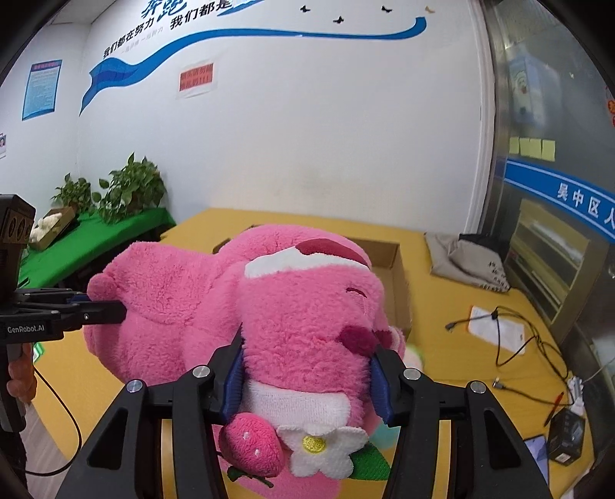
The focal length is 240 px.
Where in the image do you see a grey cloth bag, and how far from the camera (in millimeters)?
[464, 261], 637 millimeters

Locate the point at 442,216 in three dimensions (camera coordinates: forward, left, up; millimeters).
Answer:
(928, -635, 218)

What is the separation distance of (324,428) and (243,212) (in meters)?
1.13

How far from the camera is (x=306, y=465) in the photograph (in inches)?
2.30

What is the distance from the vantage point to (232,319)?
118mm

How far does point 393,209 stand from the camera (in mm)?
977

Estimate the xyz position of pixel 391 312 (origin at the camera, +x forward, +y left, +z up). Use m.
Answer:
(0.501, -0.198, -0.108)

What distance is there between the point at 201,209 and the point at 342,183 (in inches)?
30.37

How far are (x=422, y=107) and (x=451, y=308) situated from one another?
80.2 centimetres

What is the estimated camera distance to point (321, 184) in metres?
1.00

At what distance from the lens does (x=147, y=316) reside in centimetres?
13.2

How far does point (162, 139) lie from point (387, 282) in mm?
1361

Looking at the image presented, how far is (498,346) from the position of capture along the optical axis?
0.38 m

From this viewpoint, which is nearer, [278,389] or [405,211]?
[278,389]

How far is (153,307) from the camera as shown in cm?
13.4

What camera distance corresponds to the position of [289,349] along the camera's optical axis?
0.09 meters

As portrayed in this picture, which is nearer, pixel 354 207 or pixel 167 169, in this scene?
pixel 354 207

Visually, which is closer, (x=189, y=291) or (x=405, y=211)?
(x=189, y=291)
